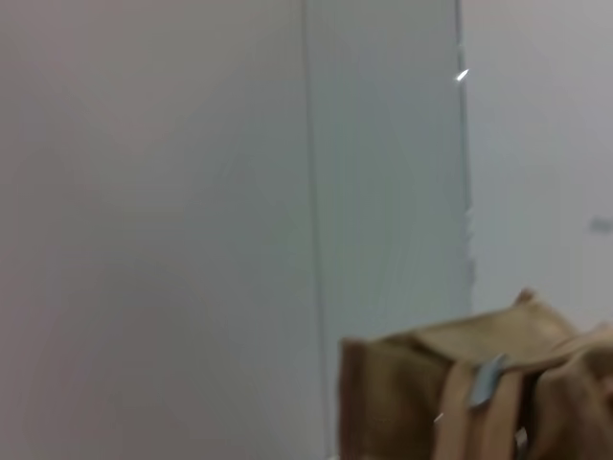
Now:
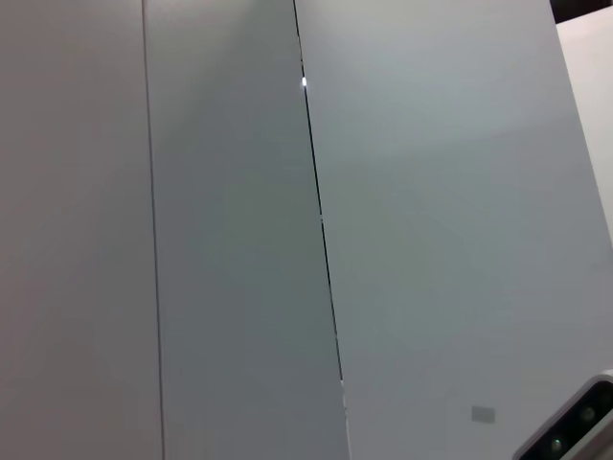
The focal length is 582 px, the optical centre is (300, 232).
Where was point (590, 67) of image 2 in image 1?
out of view
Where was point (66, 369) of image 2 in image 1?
[246, 152]
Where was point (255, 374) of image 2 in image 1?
[390, 175]
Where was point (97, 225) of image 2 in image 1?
[264, 38]
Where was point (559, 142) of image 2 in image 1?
out of view
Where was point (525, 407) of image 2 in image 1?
out of view
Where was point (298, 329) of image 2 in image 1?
[431, 141]
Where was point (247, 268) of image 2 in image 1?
[388, 83]
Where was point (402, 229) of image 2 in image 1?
[546, 46]
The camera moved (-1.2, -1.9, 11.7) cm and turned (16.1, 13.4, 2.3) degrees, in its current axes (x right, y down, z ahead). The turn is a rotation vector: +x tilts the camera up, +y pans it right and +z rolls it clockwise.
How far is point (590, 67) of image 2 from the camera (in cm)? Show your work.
In image 1: out of view, so can't triangulate
Estimated depth ≈ 169.0 cm
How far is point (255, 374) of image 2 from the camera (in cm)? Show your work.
In image 1: (390, 175)
Lens distortion: small
Corrected for the turn = (390, 175) rotated by (-16.1, -13.4, -2.3) degrees = (253, 340)
Shift in y = 340 − 374 = -34 px
Pixels from centre = 340 − 232 = 108 px
Depth = (focal length × move down − pixels from centre × move ahead) ÷ shift = (582 × (-1.9) − 108 × 11.7) ÷ (-34) = (-1105.8 − 1263.6) ÷ (-34) = -2369.4 ÷ (-34) = 69.7 cm
